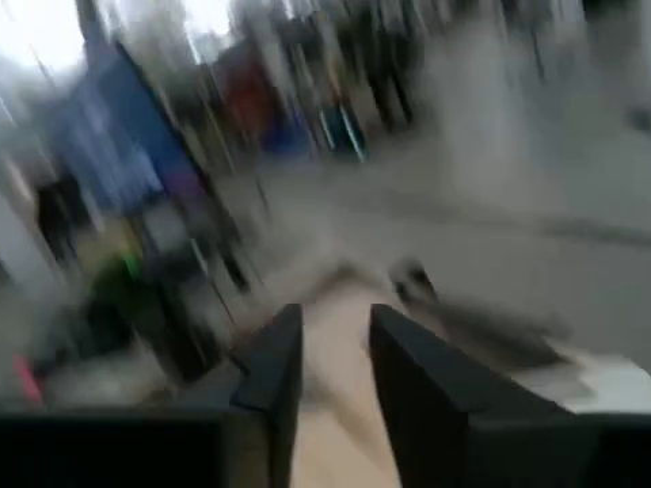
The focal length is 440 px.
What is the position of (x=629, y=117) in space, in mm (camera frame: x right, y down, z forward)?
(1903, -796, 2874)

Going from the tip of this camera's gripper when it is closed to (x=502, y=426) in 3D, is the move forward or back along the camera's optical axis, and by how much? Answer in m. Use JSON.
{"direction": "back", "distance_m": 0.057}

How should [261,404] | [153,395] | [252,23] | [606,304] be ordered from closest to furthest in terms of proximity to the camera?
[261,404]
[153,395]
[606,304]
[252,23]

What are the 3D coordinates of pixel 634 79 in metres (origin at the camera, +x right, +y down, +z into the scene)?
(2.223, -1.191, 3.316)

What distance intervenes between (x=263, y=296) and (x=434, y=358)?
868mm

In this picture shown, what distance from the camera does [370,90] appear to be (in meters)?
4.03

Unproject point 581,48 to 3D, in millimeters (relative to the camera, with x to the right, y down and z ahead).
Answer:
(2323, -1787, 4150)

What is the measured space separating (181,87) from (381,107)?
1.80 meters

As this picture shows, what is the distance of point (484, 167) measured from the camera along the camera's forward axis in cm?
305.4

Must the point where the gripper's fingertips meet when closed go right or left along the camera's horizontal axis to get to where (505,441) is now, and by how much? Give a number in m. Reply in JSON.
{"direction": "right", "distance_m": 0.018}

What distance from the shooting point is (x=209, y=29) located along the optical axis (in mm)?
3564

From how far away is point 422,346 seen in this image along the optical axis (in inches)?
3.17

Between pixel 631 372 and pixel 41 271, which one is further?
pixel 41 271

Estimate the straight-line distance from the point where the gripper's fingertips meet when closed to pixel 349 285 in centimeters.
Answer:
75.2

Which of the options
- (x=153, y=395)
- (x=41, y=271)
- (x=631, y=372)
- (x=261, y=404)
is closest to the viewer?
(x=261, y=404)

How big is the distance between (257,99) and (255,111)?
4.11 inches

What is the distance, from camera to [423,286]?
0.72 meters

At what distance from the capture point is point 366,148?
13.813ft

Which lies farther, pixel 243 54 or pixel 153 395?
pixel 243 54

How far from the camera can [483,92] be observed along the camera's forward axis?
168.42 inches

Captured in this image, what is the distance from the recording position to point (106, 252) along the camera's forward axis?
27.26 inches

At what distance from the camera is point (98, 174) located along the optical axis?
3.879 feet

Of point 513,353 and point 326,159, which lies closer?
point 513,353

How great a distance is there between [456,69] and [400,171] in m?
1.63

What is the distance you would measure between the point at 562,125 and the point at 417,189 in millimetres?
1079

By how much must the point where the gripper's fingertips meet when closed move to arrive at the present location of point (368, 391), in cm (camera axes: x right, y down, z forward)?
(5.5, 18.3, 49.8)

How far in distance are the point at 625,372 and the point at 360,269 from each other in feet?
1.70
